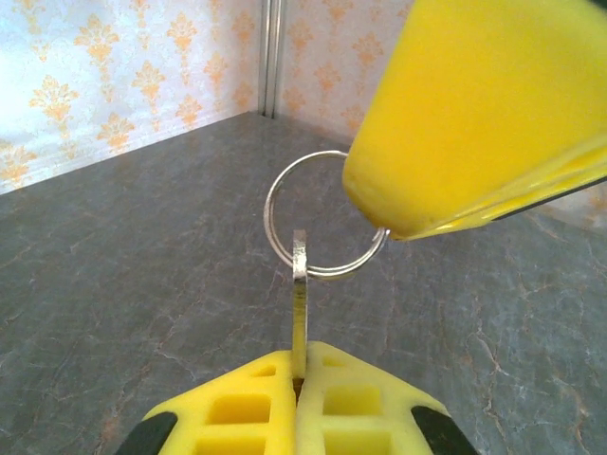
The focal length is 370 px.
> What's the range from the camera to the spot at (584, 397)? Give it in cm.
Approx. 30.8 cm
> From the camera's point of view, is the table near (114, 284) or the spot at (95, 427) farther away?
The table near (114, 284)
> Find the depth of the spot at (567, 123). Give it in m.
Approx. 0.043 m
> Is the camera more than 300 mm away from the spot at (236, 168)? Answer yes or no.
Yes
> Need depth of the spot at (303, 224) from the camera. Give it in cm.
Approx. 46.8 cm
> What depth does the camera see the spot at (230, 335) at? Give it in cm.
Approx. 32.1 cm
